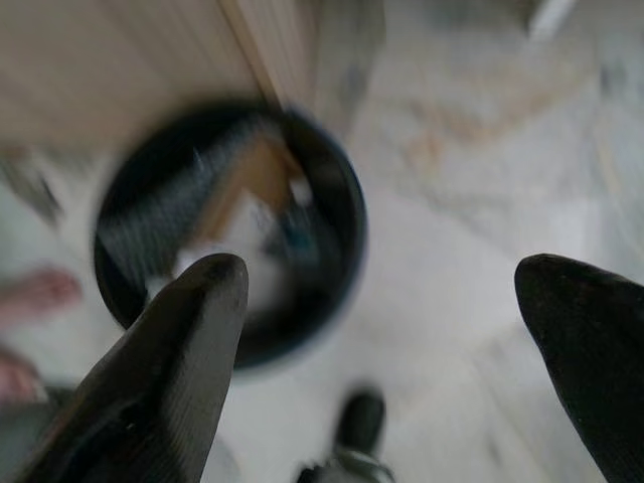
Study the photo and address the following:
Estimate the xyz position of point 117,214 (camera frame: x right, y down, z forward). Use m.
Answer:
(-0.227, -0.024, 0.463)

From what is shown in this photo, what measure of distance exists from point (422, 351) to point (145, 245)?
17.61 inches

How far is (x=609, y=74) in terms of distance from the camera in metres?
0.678

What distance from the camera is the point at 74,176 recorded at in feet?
2.654

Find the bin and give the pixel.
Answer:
(347, 236)

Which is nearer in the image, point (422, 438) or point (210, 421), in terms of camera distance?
point (210, 421)

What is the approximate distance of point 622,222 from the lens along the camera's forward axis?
0.652 m

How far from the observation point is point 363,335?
66.6cm

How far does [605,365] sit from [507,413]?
674 millimetres

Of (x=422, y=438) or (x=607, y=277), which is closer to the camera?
(x=607, y=277)

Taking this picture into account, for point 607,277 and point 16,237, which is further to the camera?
point 16,237

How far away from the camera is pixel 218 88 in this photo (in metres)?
0.545

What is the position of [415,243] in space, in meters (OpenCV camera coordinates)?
(0.160, 0.011, 0.676)

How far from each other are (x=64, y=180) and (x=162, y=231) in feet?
1.583

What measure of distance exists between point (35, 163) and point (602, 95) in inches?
41.44

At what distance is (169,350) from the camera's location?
62mm

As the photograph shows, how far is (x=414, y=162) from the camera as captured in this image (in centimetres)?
69.0

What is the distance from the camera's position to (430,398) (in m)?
0.650
